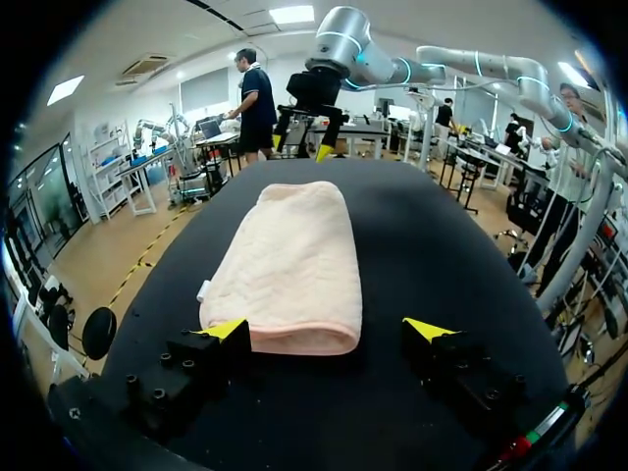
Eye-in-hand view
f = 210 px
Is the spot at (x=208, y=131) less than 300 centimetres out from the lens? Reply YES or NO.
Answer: YES
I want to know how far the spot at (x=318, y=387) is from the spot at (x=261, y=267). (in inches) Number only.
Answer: 6.1
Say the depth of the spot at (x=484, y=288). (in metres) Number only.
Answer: 0.249
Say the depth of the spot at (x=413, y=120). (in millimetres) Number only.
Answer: 2460
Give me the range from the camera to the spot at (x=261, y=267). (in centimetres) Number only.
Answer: 24.9
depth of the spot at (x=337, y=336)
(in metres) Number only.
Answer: 0.179
